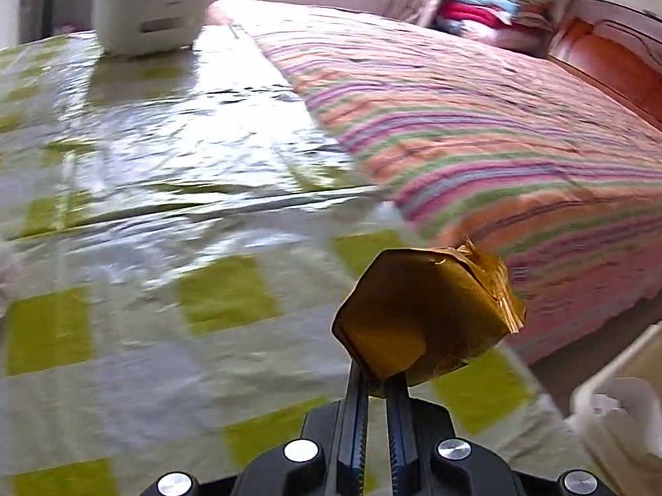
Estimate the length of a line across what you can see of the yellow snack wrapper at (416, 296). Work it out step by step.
Actual size ≈ 3.8 cm
Opposite edges: (386, 250), (462, 366)
Size in pixels = √((462 − 386)² + (366 − 250)²) = 139 px
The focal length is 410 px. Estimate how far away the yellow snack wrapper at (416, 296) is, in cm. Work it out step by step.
Depth = focal length × actual size ÷ size in pixels = 410 × 3.8 ÷ 139 = 11.2 cm
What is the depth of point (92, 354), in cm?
17.0
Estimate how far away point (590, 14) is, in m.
1.951
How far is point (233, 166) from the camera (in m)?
0.333
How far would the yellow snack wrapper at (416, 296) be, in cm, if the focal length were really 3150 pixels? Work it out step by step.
Depth = focal length × actual size ÷ size in pixels = 3150 × 3.8 ÷ 139 = 86.1 cm
